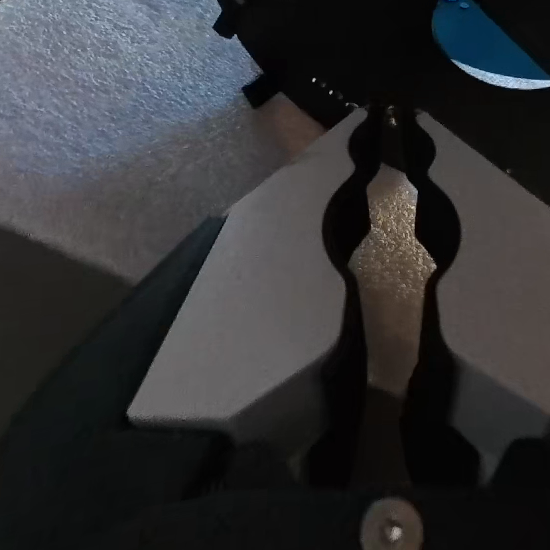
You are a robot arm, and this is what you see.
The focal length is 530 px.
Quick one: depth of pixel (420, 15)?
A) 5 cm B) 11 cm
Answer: B
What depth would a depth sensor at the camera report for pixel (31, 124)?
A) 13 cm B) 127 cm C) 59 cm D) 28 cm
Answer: A
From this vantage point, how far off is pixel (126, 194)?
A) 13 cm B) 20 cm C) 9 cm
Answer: A
